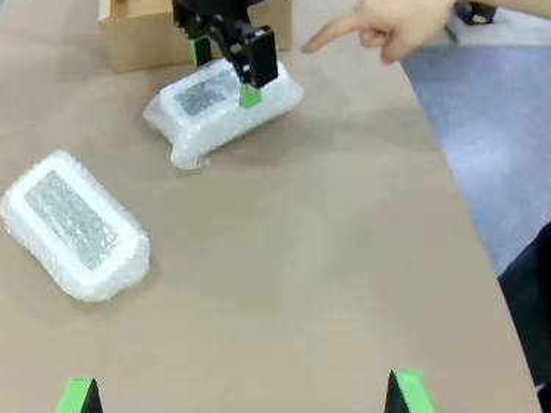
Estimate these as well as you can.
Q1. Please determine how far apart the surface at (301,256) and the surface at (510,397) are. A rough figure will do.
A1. Around 0.24 metres.

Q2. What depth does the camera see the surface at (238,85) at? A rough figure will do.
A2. Around 0.58 metres.

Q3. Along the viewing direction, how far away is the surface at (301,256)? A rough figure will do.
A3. Around 0.51 metres.

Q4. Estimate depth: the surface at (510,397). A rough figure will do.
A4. Around 0.43 metres.

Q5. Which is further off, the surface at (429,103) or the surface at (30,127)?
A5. The surface at (429,103).

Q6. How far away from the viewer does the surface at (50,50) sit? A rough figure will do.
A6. Around 0.72 metres.

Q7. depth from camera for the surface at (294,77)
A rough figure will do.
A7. Around 0.67 metres.

